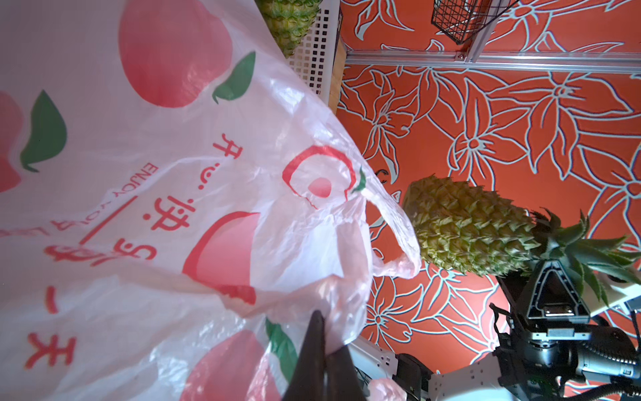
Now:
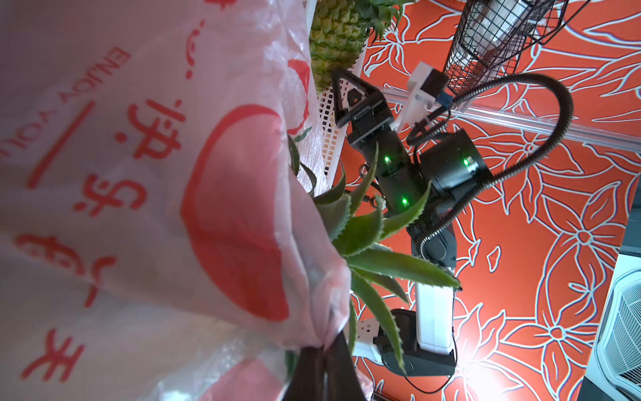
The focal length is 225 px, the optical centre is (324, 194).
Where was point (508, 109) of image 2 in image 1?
[530, 48]
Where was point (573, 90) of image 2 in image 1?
[611, 8]
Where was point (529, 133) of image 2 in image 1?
[558, 74]
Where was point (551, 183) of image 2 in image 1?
[589, 130]
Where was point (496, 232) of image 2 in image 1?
[522, 195]
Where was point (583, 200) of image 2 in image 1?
[632, 145]
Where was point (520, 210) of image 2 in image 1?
[551, 167]
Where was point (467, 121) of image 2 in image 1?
[481, 72]
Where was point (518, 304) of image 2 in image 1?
hidden
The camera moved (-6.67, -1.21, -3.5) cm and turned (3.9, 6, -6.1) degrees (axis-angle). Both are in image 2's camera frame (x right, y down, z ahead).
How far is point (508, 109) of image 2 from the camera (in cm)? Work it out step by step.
Same point in image 1: (530, 48)
Lens distortion: small, but non-square pixels can throw off triangulation
Depth ≈ 71.2 cm
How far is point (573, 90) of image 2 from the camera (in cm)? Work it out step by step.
Same point in image 1: (611, 8)
Lens distortion: small, but non-square pixels can throw off triangulation
Depth ≈ 55.5 cm
